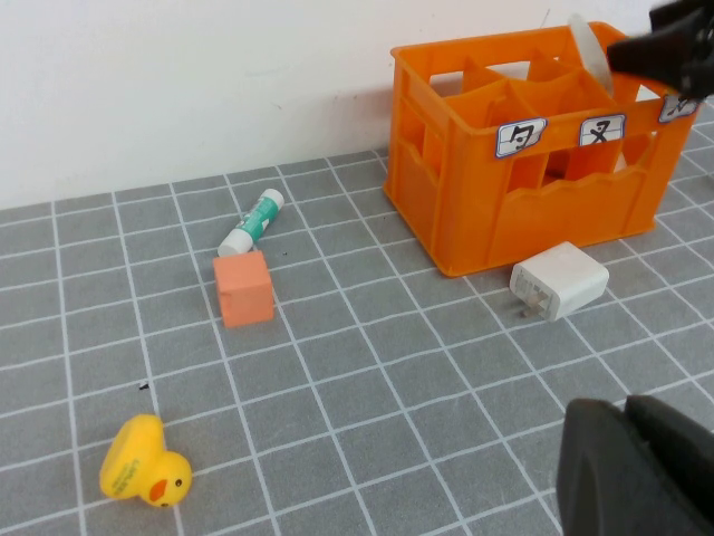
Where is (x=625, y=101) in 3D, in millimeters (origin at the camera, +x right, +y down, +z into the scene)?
(231, -149, 578)

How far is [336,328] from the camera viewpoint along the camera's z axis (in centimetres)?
48.9

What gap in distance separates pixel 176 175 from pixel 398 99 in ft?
0.715

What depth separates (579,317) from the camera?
512 millimetres

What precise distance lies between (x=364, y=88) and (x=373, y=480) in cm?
37.6

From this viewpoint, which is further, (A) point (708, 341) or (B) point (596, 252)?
(B) point (596, 252)

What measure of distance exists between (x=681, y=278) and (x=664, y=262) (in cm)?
2.1

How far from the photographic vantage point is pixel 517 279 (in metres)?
0.526

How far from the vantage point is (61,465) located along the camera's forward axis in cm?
39.8

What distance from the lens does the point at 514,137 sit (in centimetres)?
46.4

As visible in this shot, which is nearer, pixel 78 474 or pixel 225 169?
pixel 78 474

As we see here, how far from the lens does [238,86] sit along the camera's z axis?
58.5 cm

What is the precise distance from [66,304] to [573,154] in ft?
1.368

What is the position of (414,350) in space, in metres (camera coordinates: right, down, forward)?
(0.044, 0.052, 0.478)

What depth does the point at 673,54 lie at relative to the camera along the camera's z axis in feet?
1.509

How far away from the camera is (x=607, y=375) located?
0.470 metres

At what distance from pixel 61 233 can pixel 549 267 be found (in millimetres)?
392

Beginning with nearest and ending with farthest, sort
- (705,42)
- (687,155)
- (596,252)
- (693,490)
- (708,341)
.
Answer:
1. (693,490)
2. (705,42)
3. (708,341)
4. (596,252)
5. (687,155)

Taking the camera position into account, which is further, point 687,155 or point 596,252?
point 687,155

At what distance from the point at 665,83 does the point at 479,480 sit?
30.3 centimetres

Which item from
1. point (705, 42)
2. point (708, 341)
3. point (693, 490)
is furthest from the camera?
point (708, 341)

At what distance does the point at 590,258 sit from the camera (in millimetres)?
531

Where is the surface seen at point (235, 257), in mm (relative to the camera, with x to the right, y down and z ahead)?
(-85, -14, 488)
